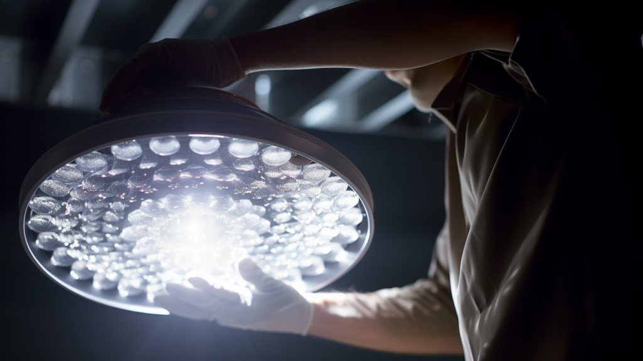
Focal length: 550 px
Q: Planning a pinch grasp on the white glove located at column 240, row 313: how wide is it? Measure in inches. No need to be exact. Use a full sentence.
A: Measured across, the white glove located at column 240, row 313 comes to 3 in.
